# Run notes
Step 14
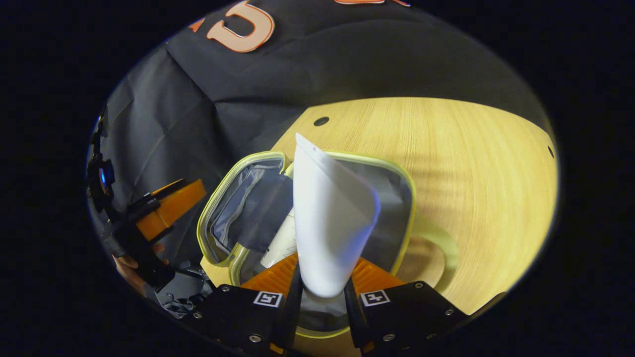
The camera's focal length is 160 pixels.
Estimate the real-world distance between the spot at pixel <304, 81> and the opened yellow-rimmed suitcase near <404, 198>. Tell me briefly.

roughly 47.1 cm

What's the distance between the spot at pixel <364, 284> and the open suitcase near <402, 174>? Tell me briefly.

Around 15.3 cm, point to point.

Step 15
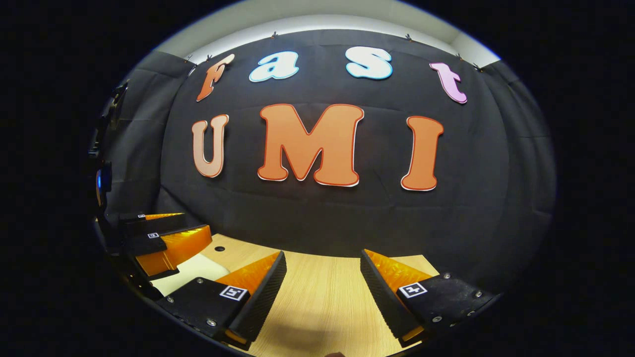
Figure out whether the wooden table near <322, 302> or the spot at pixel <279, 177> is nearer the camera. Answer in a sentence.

The nearer one is the wooden table near <322, 302>.

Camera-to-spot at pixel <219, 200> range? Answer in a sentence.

It's about 61.2 cm away.

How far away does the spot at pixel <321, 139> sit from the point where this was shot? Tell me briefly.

49.5 cm or so.

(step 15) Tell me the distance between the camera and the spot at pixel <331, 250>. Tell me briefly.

Estimated at 61.4 cm.

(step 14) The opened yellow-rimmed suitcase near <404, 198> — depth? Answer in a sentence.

That's 19.3 cm.

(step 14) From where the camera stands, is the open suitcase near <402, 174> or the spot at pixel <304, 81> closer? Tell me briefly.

Closer: the open suitcase near <402, 174>

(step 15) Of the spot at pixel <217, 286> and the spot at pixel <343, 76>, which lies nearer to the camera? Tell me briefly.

The spot at pixel <217, 286>, it seems.

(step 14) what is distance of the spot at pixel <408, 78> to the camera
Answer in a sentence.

It's about 28.2 cm away.

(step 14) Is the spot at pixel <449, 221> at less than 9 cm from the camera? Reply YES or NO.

NO

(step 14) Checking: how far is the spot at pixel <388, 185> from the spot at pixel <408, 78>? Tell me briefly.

About 34.8 cm apart.

